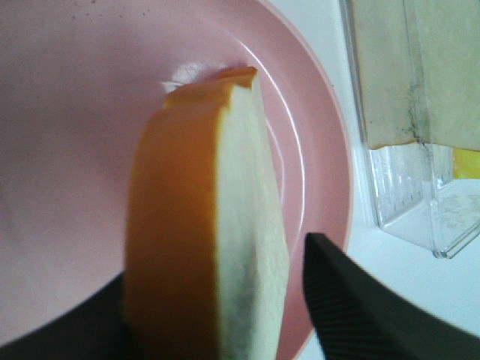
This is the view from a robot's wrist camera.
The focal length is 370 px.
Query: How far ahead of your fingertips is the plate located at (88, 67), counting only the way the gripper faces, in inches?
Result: I'd say 2 inches.
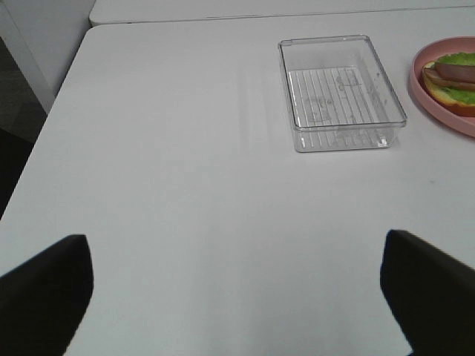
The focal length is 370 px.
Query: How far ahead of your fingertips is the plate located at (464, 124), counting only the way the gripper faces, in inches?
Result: I'd say 13 inches.
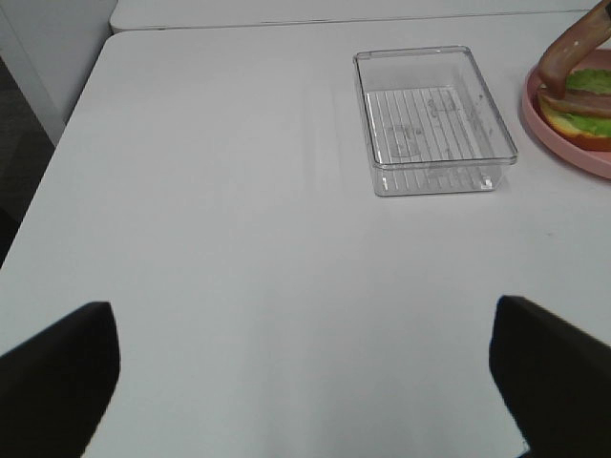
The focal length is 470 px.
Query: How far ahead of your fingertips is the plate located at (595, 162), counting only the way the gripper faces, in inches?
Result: I'd say 13 inches.
